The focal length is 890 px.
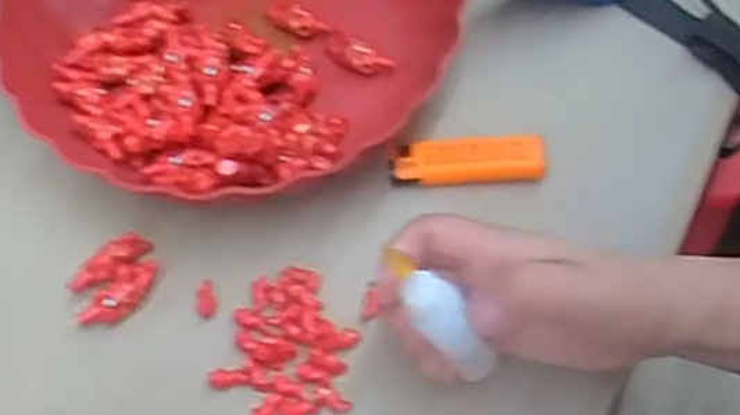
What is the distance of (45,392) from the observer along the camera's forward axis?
0.404m

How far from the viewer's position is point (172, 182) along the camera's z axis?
0.451m

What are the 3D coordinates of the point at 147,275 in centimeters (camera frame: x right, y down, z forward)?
(-10.7, 3.3, 43.3)

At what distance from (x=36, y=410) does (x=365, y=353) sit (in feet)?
0.486

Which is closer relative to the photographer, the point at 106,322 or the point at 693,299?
the point at 693,299

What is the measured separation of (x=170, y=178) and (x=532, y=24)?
23.1 cm

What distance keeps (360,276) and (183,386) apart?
0.099 m

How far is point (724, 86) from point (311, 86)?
9.24 inches

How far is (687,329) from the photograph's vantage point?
1.223 ft

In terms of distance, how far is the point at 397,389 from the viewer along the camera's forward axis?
0.418m

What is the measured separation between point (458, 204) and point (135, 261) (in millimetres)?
164

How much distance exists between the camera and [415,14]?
51.3 cm

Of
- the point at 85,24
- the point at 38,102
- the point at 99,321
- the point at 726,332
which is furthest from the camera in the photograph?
the point at 85,24

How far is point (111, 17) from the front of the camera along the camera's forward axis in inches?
20.69

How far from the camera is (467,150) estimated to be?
0.461 metres

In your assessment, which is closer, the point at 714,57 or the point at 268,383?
the point at 268,383

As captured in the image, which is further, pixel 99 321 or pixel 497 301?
pixel 99 321

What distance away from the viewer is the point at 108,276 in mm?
429

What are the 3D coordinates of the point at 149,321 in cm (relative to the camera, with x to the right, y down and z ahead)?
(-10.4, 5.4, 42.5)

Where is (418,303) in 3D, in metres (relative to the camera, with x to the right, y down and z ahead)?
(0.019, 0.038, 0.352)

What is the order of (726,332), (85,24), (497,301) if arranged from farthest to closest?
(85,24), (726,332), (497,301)

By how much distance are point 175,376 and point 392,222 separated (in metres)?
0.129

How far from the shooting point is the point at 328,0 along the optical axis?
0.532 metres
